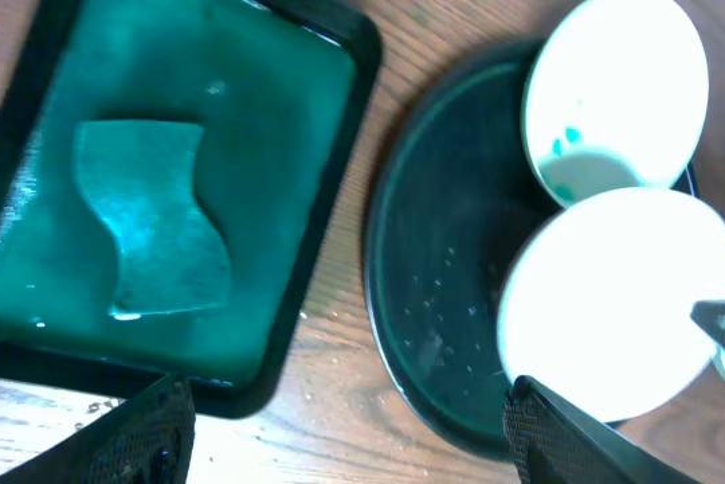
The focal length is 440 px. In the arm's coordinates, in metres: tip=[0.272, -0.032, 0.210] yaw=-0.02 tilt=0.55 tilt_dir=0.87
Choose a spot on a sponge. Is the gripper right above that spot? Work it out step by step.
Sponge: pixel (134, 162)
Where the gripper would land: (234, 279)
Gap right in the picture ≈ -0.059 m
Gap up in the picture ≈ 0.074 m
Picture right, in the arm's axes = (cos(yaw), sin(yaw)) = (cos(-0.02), sin(-0.02)) = (1.000, -0.020)
Picture up, in the arm's axes = (-sin(yaw), cos(yaw)) = (0.020, 1.000)
Move = gap right × picture right + gap up × picture up = -0.059 × (1.000, -0.020) + 0.074 × (0.020, 1.000) = (-0.058, 0.075) m
New position = tip + move = (0.272, -0.032) + (-0.058, 0.075) = (0.214, 0.043) m
Distance to move = √((-0.058)² + 0.075²) = 0.095 m
Lined up (within 0.02 m)? 0.095 ≥ 0.02, so no
